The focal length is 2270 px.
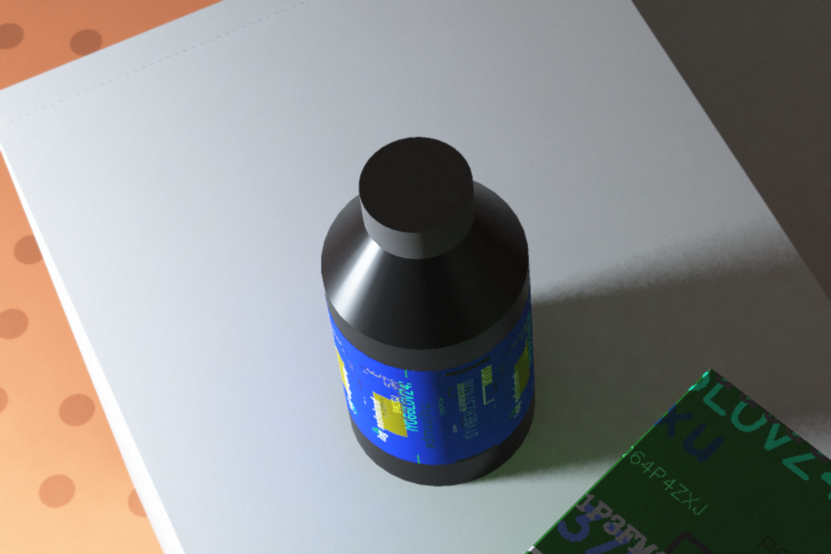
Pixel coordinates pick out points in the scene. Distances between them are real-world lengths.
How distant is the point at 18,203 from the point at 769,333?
0.494 meters

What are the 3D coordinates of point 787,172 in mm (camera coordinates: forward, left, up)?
(923, -151, 42)

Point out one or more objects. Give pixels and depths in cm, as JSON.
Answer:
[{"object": "bottle", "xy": [431, 316], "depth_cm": 60.6}]

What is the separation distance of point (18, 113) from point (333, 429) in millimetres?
164

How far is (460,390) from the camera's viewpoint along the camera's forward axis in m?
0.633

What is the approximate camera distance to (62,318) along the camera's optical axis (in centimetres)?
105.7

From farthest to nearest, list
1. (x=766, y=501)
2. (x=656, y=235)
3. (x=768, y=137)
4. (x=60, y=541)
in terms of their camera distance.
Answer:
1. (x=60, y=541)
2. (x=768, y=137)
3. (x=656, y=235)
4. (x=766, y=501)

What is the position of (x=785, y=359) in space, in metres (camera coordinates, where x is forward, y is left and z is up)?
(0.698, -0.114, -0.025)

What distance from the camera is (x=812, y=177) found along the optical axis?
36.31 inches

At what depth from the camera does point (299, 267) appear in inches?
28.59

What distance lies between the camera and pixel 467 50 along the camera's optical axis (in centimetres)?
76.6

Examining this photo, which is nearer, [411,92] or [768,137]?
[411,92]

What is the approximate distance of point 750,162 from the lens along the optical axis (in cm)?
92.3

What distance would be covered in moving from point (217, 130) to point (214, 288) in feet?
0.201

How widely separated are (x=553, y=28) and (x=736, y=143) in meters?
0.169

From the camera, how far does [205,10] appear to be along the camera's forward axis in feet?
2.564

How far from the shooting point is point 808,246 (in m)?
0.967

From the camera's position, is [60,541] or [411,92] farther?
[60,541]
